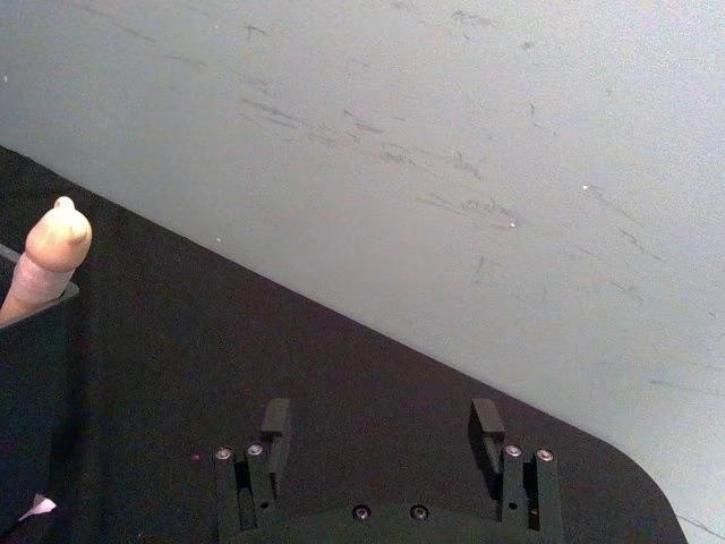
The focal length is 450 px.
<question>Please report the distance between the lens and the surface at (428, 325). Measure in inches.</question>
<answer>Depth: 17.4 in.</answer>
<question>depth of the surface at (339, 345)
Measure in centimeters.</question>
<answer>The surface at (339, 345) sits about 40.4 cm away.</answer>
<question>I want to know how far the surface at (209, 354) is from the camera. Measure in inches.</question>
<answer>About 13.5 in from the camera.</answer>
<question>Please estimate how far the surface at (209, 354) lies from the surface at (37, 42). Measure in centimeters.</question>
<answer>It comes to 38.5 cm.</answer>
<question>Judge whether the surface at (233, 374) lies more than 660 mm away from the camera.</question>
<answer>nope</answer>
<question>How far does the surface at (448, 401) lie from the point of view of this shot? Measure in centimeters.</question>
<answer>Depth: 39.0 cm.</answer>
